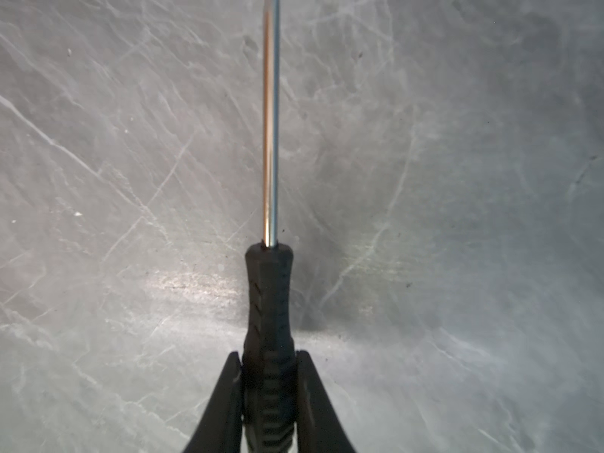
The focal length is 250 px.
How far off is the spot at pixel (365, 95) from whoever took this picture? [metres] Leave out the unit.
0.113
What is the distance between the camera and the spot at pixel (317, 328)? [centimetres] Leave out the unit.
13.0
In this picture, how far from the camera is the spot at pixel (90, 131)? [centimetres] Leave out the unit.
10.9
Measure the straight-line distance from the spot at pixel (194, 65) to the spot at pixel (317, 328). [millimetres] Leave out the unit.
129
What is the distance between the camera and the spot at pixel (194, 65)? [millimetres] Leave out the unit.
107
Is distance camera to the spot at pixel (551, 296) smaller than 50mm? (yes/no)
No.
